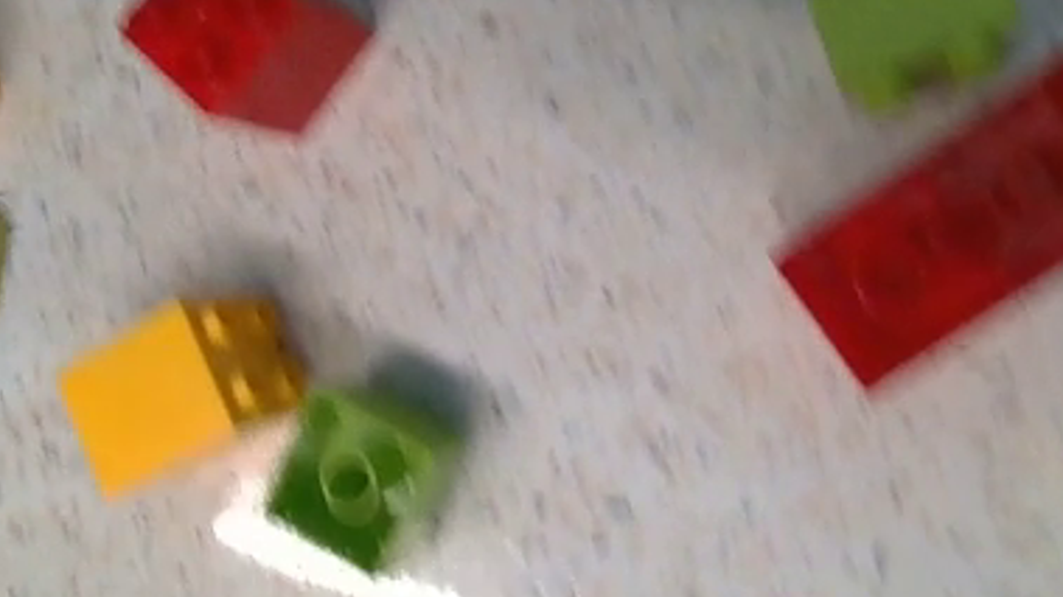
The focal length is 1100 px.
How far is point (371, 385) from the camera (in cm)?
25.6
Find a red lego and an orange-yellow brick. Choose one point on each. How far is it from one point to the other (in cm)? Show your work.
Red lego: pixel (1041, 177), depth ≈ 19.1 cm
Orange-yellow brick: pixel (169, 393), depth ≈ 23.7 cm
Offset in the image plane ≈ 17.3 cm
Depth offset = 23.7 - 19.1 = 4.6 cm
Total distance = sqrt(offset in the image plane^2 + depth offset^2) = sqrt(17.3^2 + 4.6^2) = 17.9 cm
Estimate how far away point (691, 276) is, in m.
0.233
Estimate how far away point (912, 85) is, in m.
0.206
